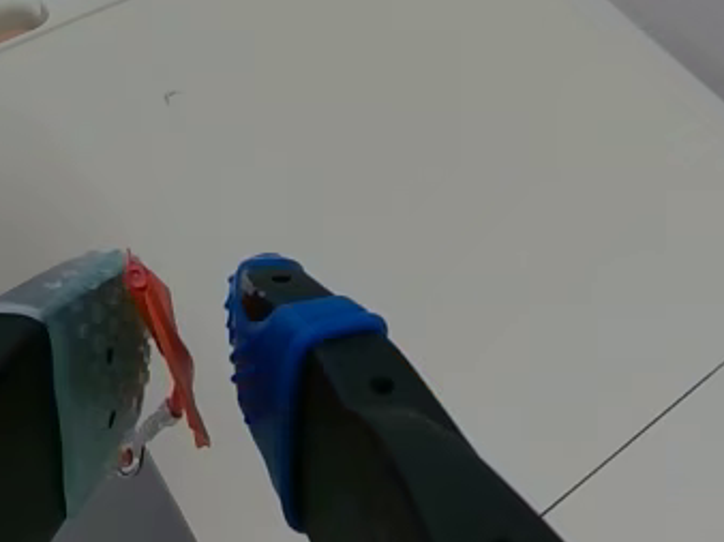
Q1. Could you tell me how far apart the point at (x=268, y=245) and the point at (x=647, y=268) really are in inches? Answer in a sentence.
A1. The distance is about 5.6in.

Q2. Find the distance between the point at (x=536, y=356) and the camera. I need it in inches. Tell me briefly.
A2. About 11.7in from the camera.

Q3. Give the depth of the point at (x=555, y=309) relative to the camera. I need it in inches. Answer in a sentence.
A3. The camera is 12.1in from the point at (x=555, y=309).

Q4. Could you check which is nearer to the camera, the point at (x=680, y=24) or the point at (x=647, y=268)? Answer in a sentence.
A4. The closer one is the point at (x=647, y=268).

